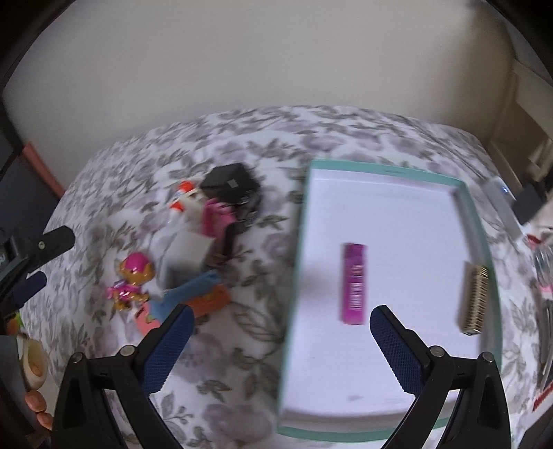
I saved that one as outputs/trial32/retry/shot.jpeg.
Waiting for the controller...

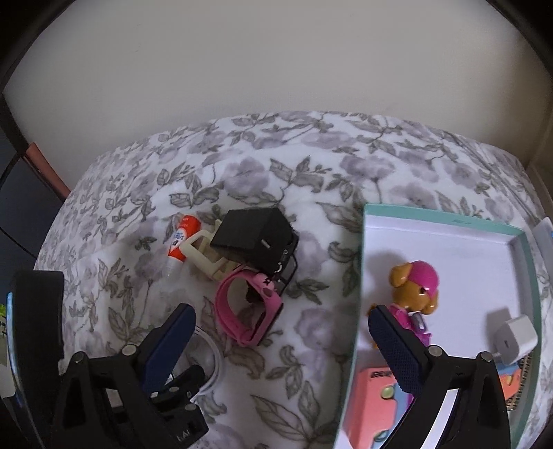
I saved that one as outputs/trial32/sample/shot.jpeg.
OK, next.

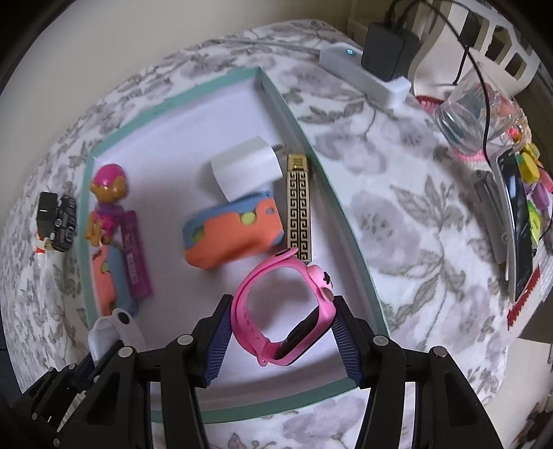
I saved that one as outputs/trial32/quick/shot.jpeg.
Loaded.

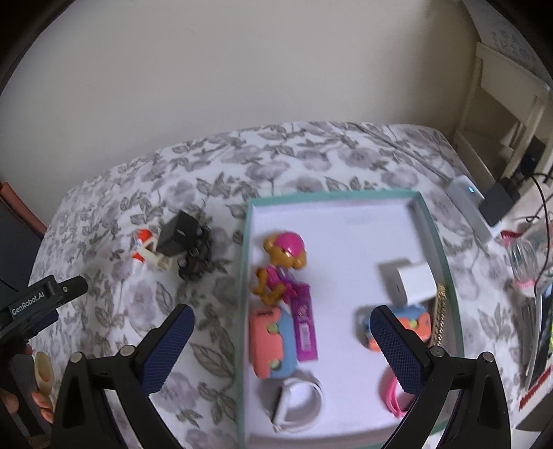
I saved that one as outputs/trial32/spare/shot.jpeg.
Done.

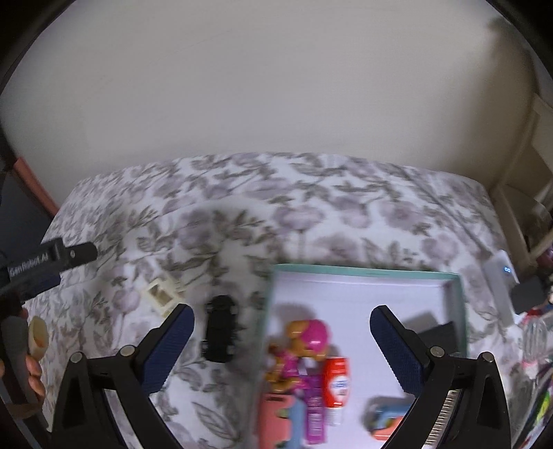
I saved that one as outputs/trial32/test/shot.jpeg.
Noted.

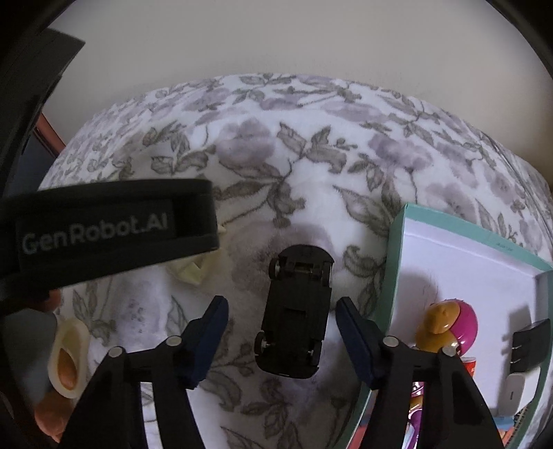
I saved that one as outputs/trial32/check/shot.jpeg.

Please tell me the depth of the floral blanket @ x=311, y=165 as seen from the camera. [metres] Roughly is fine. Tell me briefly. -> The floral blanket @ x=311, y=165 is at a depth of 0.17 m.
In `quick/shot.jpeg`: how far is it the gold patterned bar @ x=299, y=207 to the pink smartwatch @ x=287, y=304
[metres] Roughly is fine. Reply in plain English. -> Straight-line distance, the gold patterned bar @ x=299, y=207 to the pink smartwatch @ x=287, y=304: 0.07 m.
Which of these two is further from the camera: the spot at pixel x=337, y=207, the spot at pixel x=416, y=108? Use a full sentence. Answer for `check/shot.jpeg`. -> As for the spot at pixel x=337, y=207 and the spot at pixel x=416, y=108, the farther away is the spot at pixel x=416, y=108.
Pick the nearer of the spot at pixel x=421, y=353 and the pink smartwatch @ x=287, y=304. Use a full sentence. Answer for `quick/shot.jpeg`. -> Depth-wise, of the spot at pixel x=421, y=353 and the pink smartwatch @ x=287, y=304, the nearer is the spot at pixel x=421, y=353.
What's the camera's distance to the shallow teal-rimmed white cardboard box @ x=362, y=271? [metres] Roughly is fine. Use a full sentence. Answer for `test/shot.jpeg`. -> The shallow teal-rimmed white cardboard box @ x=362, y=271 sits 0.21 m from the camera.
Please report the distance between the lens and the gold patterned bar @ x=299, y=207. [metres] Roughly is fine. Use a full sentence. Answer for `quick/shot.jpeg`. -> Seen from the camera, the gold patterned bar @ x=299, y=207 lies at a depth of 0.14 m.
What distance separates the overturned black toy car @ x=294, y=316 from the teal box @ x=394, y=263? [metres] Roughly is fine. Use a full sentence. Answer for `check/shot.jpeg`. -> The overturned black toy car @ x=294, y=316 and the teal box @ x=394, y=263 sit about 0.06 m from each other.
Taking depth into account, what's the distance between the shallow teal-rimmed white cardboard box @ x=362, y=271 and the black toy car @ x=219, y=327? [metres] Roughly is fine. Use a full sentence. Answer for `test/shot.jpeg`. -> The distance separating the shallow teal-rimmed white cardboard box @ x=362, y=271 and the black toy car @ x=219, y=327 is roughly 0.16 m.
